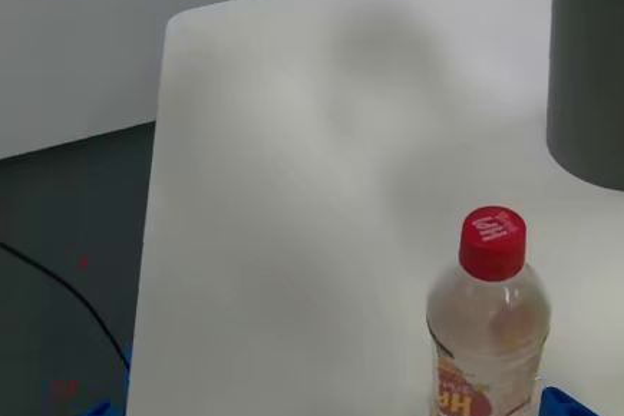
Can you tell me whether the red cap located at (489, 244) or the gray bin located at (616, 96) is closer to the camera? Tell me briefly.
Looks like the red cap.

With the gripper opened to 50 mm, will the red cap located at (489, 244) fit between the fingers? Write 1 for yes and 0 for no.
1

